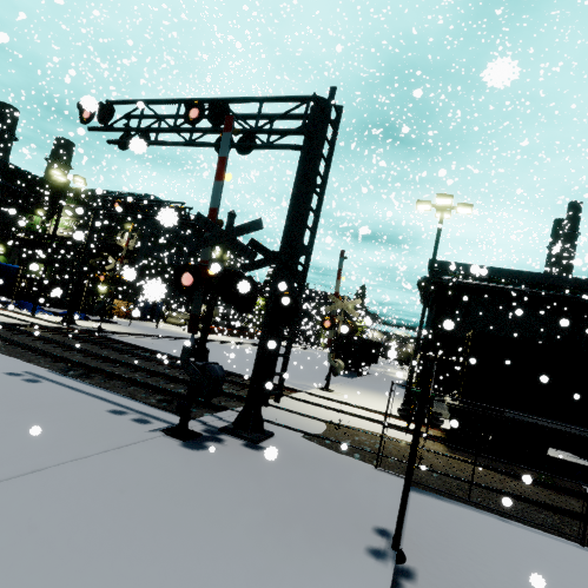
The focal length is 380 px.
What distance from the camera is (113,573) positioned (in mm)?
3784

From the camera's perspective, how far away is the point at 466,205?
1680cm

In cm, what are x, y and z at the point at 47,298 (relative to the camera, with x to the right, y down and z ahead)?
(-2459, 52, 3794)

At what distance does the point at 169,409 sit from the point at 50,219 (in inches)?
2022

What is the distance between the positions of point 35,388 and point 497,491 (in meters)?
12.1

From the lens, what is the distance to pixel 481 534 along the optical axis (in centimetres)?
689

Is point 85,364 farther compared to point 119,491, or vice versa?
point 85,364

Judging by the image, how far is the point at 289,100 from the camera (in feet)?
33.1

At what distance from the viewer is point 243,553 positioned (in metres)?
4.55

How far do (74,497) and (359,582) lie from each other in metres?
3.83

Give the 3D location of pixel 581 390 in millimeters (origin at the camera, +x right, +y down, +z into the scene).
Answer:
(9259, 3121, 11978)

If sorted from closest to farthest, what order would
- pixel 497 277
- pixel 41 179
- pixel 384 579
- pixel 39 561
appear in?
pixel 39 561
pixel 384 579
pixel 497 277
pixel 41 179

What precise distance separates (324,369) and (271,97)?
91.0 feet

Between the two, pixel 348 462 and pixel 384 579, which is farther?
pixel 348 462

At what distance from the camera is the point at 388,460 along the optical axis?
940cm

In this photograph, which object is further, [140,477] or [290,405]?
[290,405]

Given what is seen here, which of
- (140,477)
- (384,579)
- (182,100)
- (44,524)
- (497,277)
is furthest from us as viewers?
(497,277)

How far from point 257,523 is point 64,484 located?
9.06 ft

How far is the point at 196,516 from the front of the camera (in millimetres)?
5131

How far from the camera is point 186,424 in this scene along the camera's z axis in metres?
8.30

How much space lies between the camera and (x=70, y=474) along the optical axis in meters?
5.57

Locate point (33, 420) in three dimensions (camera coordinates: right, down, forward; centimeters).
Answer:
(-556, 271, 806)

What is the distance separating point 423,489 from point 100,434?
714 centimetres
